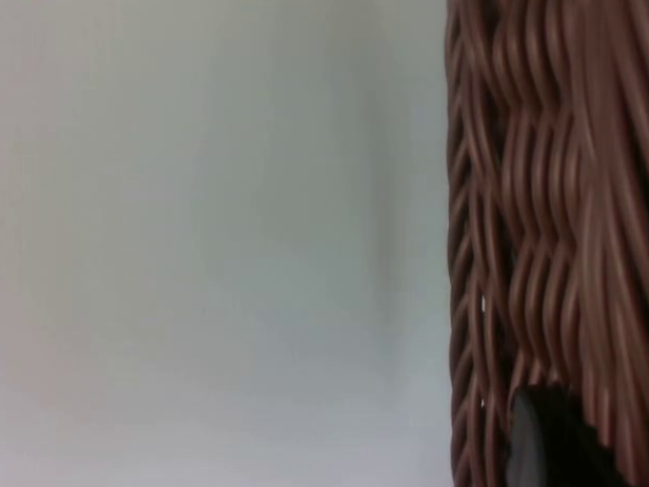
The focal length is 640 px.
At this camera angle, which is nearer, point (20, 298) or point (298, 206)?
point (20, 298)

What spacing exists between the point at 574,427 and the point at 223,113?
0.25m

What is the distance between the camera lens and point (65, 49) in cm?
29.3

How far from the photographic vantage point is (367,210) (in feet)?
1.21

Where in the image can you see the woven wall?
[537, 199]

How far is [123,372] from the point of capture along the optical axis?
0.30 metres

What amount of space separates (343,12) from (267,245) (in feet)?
0.45

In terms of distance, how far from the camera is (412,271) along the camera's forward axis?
1.259 feet

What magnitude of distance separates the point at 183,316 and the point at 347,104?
14.7cm

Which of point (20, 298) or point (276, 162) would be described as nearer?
point (20, 298)

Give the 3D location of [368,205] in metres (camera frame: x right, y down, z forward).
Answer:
(0.025, -0.022, 0.369)

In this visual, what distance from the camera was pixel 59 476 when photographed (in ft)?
0.95

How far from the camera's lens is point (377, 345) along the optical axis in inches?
14.63

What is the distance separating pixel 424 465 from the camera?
0.39 meters

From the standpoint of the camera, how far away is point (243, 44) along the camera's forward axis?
0.33 metres

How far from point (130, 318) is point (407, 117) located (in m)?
0.19

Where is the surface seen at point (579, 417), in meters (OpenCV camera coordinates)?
(0.049, 0.034, 0.125)
